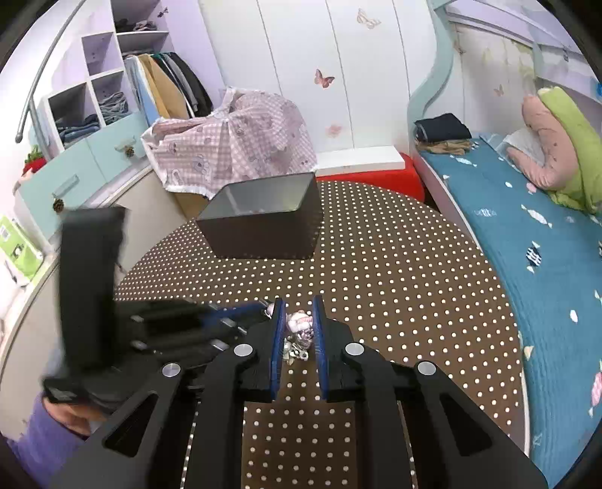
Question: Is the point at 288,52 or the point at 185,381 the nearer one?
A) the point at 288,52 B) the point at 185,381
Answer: B

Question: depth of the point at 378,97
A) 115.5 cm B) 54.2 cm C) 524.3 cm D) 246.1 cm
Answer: A

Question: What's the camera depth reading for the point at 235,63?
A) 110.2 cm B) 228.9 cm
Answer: A

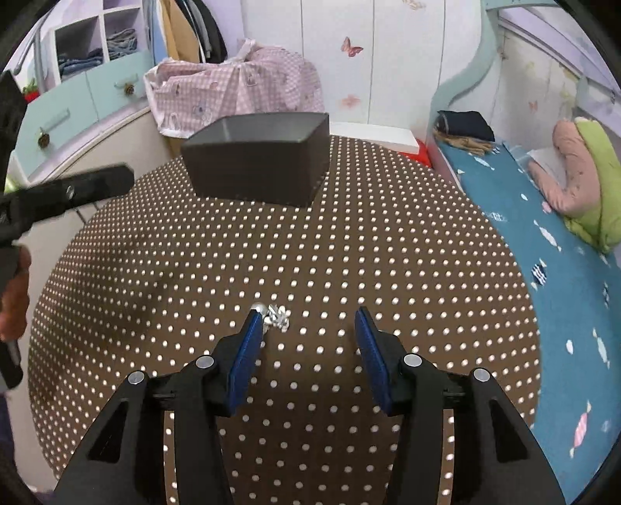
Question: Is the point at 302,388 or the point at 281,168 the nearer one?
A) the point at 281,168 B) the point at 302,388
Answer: B

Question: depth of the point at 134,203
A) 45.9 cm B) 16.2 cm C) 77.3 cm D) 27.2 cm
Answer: D

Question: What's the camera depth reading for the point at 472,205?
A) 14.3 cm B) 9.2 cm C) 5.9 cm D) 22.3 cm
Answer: D

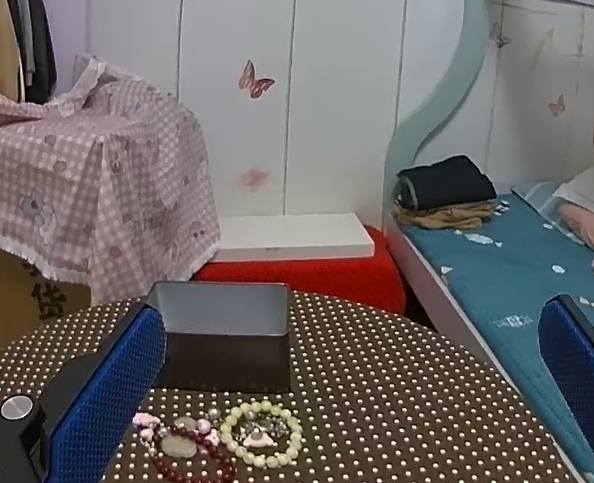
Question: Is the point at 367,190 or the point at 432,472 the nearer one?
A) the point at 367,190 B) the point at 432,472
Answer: B

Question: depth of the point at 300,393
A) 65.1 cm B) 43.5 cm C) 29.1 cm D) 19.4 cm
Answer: B

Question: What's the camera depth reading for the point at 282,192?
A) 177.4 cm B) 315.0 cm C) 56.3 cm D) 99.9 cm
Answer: A

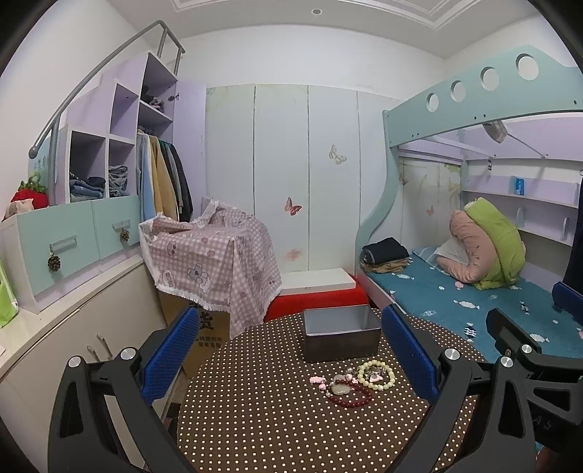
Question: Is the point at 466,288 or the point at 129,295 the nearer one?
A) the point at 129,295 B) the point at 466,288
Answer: A

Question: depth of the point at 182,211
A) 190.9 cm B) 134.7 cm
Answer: B

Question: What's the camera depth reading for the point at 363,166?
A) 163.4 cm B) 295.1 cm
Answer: A

